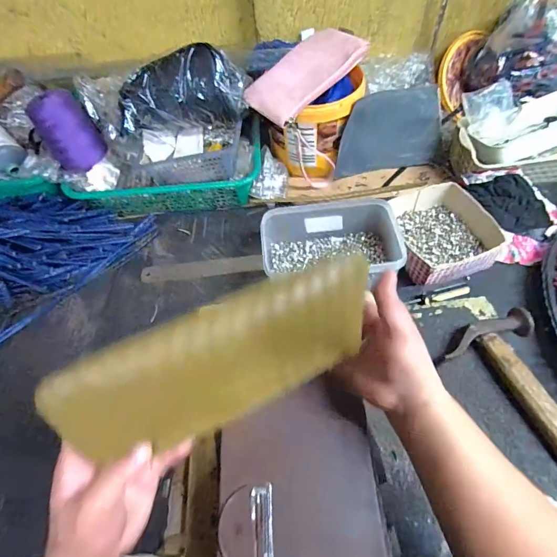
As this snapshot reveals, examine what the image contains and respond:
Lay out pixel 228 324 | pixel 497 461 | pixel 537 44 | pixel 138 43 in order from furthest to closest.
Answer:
pixel 138 43 > pixel 537 44 > pixel 497 461 > pixel 228 324

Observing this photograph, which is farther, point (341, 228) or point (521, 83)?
point (521, 83)

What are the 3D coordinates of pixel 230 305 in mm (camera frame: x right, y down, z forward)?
(-27, 15, 205)

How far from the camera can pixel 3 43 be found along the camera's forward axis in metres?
0.71

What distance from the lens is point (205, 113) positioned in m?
0.59

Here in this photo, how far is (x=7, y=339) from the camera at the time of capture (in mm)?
527

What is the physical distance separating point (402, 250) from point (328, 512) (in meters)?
0.33

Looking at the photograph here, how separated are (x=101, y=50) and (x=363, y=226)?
639mm

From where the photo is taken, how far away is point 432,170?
0.70m

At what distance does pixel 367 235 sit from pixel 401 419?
35.8 cm

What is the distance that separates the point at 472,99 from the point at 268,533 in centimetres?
69.9

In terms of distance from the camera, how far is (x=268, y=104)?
0.60m

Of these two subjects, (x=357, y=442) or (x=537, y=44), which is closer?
(x=357, y=442)

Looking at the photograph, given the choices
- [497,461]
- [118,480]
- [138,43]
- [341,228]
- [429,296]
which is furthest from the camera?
[138,43]

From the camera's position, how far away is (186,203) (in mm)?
661

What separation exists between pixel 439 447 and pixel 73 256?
575 mm

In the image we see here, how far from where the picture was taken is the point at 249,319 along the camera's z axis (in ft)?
0.69

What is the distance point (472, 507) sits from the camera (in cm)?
24.6

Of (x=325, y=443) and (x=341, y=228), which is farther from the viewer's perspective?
(x=341, y=228)

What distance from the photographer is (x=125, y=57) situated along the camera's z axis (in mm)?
741

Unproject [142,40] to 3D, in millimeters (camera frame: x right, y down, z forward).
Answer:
(-271, -474, 715)

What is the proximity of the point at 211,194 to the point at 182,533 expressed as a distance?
0.49 meters

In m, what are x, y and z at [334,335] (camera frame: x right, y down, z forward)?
(0.043, 0.043, 0.274)
